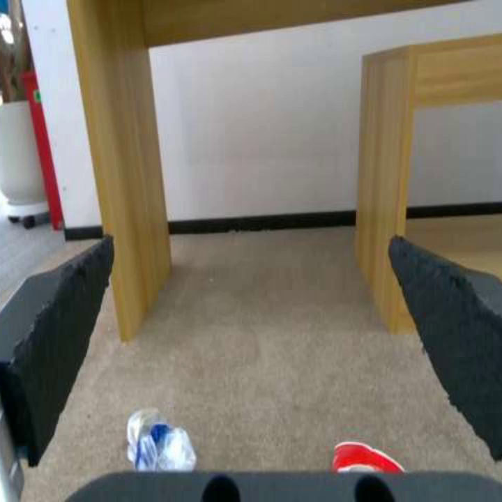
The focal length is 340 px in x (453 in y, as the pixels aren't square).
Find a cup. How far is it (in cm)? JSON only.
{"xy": [367, 457], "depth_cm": 50.8}
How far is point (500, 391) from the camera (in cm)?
7.8
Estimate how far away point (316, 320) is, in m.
0.857
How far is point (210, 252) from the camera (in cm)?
125.5
